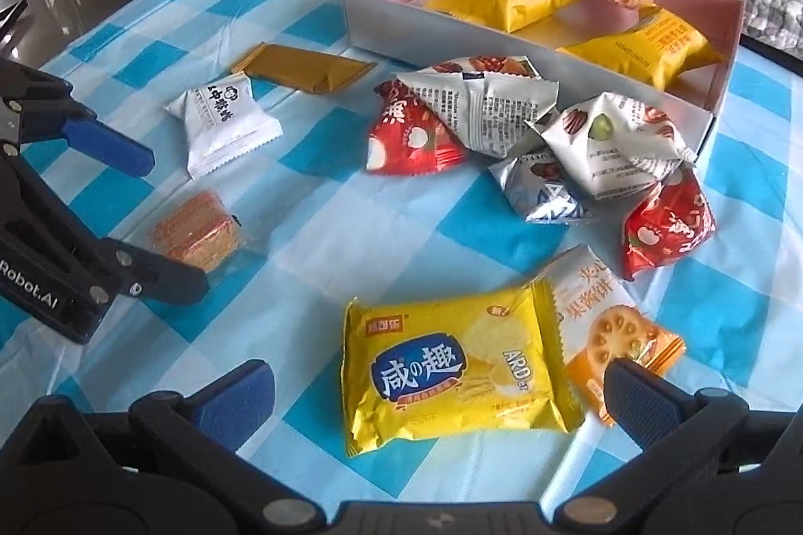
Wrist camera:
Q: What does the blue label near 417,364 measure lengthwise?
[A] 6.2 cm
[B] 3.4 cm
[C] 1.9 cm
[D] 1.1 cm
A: B
